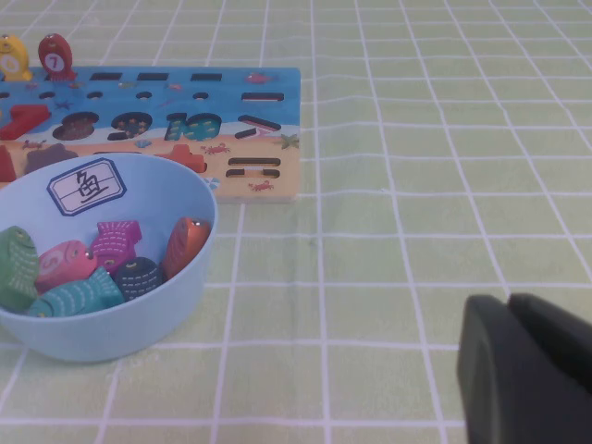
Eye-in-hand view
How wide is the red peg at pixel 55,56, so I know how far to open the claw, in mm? 26 millimetres
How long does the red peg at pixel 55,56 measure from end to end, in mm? 37 millimetres
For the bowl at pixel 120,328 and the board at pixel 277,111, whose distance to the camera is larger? the board
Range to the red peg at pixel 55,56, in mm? 461 millimetres
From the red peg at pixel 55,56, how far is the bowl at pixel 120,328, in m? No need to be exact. 0.31 metres
